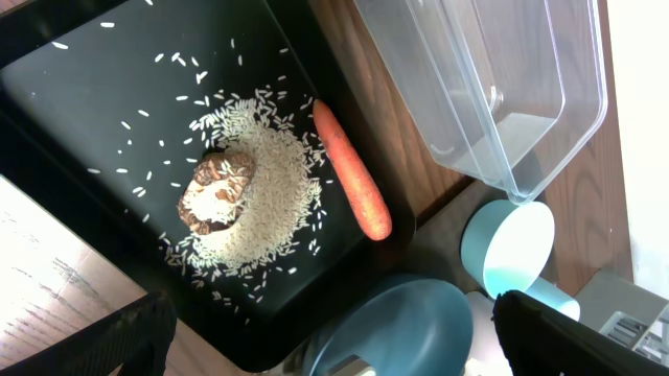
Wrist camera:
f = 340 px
Question: What tool-frame translation puts the tip on the black tray located at (77, 89)? Roughly is fine.
Answer: Left: 0.15 metres, up: 0.04 metres, forward: 0.13 metres.

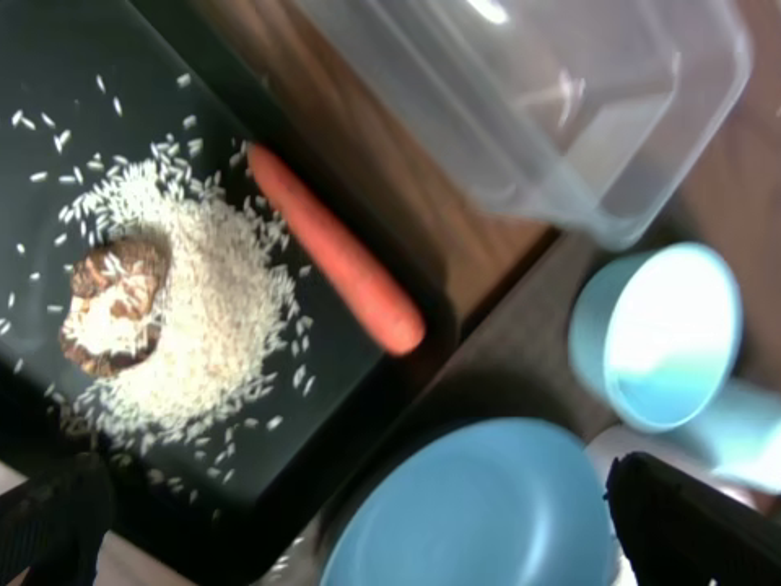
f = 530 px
Question: What tool-frame translation puts the tip on the large blue bowl located at (484, 515)? Roughly is fine.
Answer: Right: 0.08 metres, down: 0.22 metres, forward: 0.18 metres.

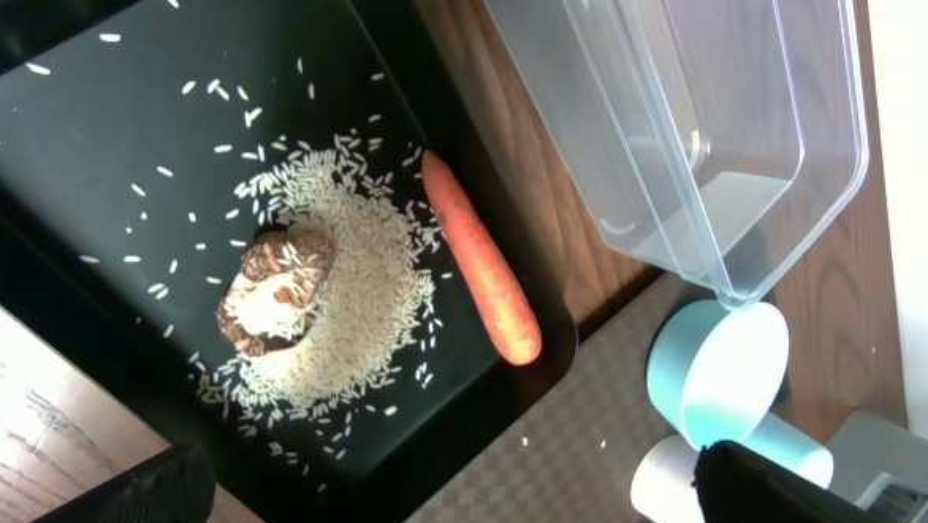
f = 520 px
Question: What tool-frame translation puts the tip on the black tray located at (62, 135)? Roughly is fine.
Answer: Left: 0.15 metres, up: 0.04 metres, forward: 0.13 metres.

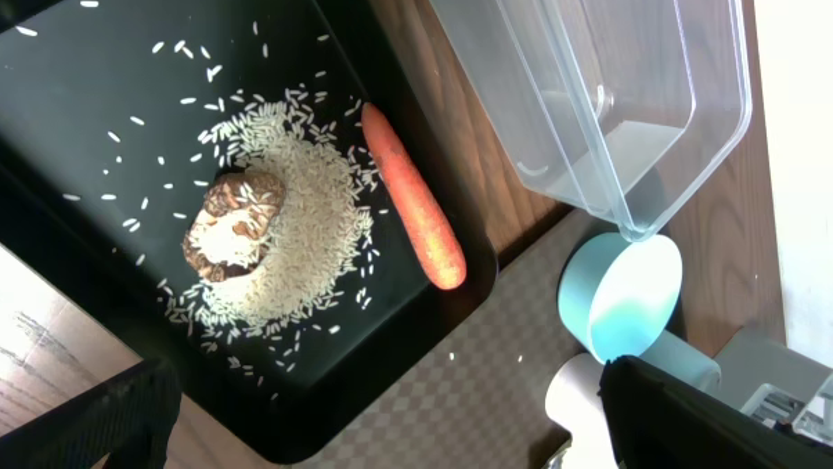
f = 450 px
Question: What tool-frame translation puts the tip on the black tray located at (50, 89)? Roughly is fine.
Answer: Left: 0.15 metres, up: 0.04 metres, forward: 0.13 metres.

